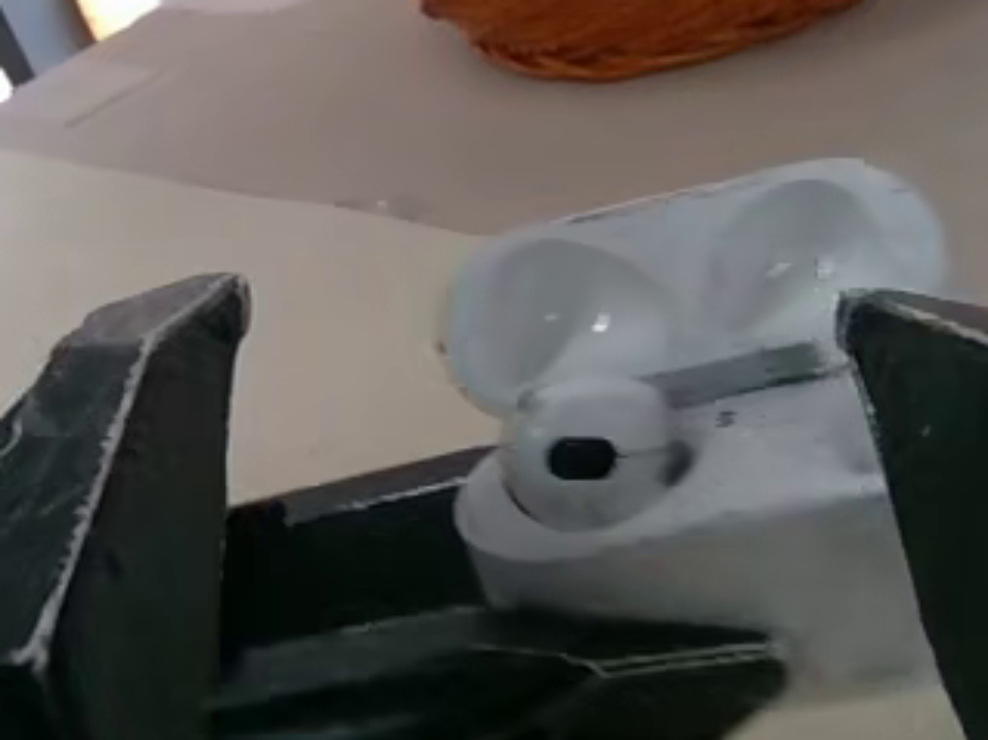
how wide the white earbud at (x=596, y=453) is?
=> 1.7 cm.
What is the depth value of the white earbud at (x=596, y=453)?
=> 11.4 cm.
